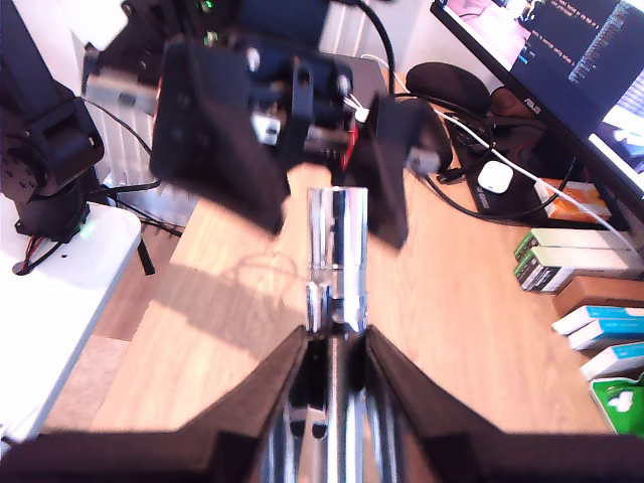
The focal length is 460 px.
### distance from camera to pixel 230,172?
about 184 mm

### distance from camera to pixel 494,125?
about 821 mm

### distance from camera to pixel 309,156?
about 237 mm

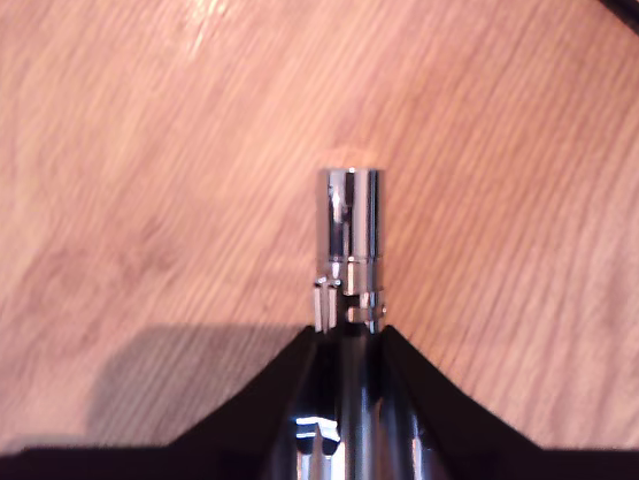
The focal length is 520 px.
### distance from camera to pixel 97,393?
about 133 mm

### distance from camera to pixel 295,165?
about 134 mm

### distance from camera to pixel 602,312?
about 149 mm

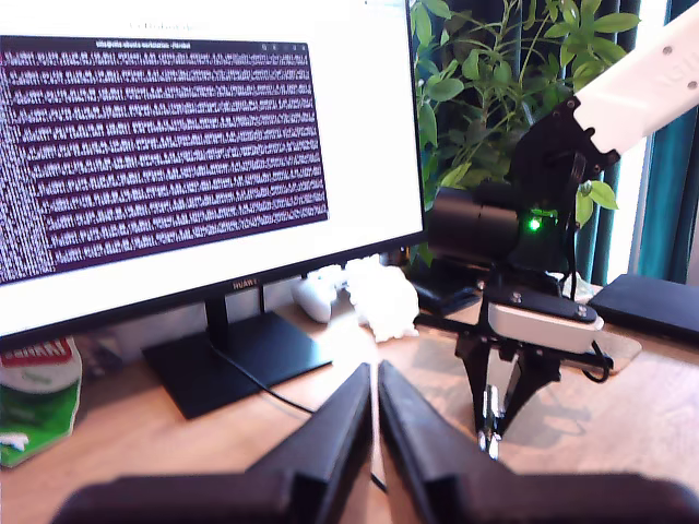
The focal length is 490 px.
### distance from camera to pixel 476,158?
about 729 mm

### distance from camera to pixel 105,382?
about 582 mm

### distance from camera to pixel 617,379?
about 555 mm

